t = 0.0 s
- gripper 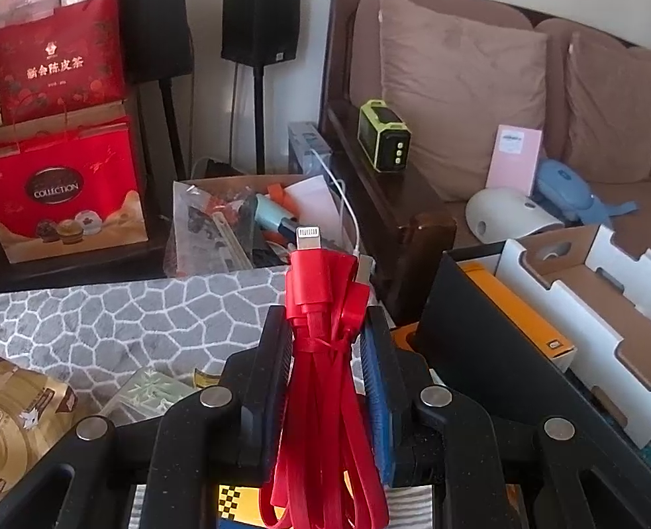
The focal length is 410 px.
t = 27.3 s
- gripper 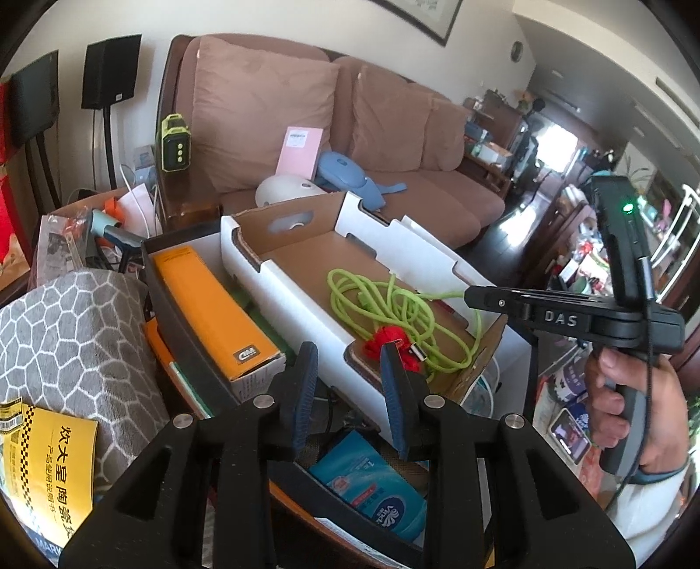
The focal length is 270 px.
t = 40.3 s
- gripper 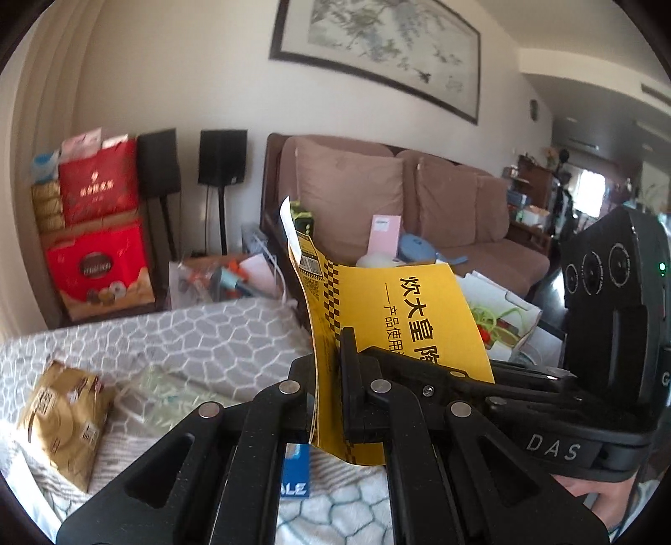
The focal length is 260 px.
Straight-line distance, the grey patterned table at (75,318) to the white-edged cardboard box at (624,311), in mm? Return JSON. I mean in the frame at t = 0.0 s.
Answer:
{"answer_mm": 607}
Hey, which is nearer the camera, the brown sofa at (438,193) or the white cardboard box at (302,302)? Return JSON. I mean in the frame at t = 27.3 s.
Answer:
{"answer": "white cardboard box"}
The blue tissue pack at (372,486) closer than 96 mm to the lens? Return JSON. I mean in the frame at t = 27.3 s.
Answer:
{"answer": false}
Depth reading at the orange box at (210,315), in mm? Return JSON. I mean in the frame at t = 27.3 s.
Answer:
{"answer_mm": 160}
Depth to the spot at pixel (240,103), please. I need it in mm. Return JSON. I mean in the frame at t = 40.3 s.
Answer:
{"answer_mm": 926}
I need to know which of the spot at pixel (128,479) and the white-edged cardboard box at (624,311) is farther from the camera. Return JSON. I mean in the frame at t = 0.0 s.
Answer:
{"answer": "white-edged cardboard box at (624,311)"}
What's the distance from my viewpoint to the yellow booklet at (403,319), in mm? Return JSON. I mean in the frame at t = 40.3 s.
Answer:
{"answer_mm": 140}
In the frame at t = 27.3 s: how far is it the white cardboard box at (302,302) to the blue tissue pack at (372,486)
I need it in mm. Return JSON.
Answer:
{"answer_mm": 151}
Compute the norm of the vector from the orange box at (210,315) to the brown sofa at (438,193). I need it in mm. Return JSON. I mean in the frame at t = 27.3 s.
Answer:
{"answer_mm": 1261}
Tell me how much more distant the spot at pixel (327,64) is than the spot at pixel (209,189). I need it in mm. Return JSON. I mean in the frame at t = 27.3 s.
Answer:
{"answer_mm": 380}
